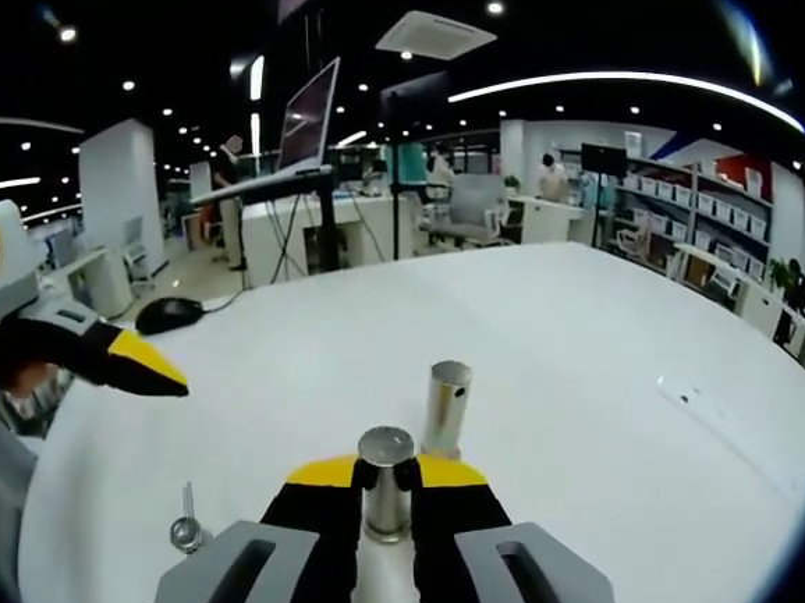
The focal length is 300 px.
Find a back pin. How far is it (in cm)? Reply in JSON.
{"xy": [447, 401], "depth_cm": 13.1}
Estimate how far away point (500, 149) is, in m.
4.901
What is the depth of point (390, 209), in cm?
188.9
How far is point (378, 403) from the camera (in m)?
0.207
